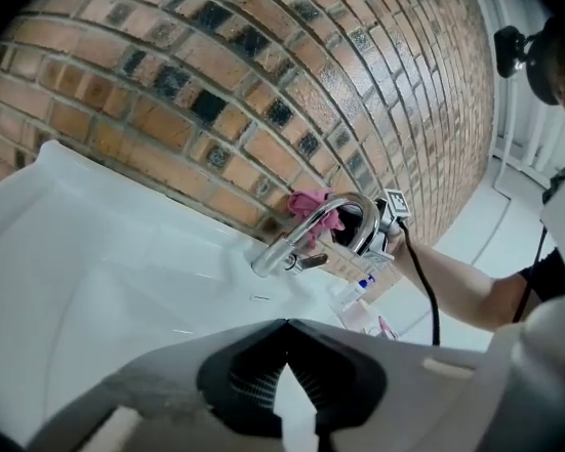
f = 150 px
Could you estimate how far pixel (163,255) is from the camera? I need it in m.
0.209
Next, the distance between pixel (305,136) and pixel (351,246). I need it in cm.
21.7
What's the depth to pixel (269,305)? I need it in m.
0.315
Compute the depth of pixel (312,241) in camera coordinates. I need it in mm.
441
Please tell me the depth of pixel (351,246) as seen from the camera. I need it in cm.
18.4
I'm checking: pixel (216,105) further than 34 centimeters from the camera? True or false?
False.
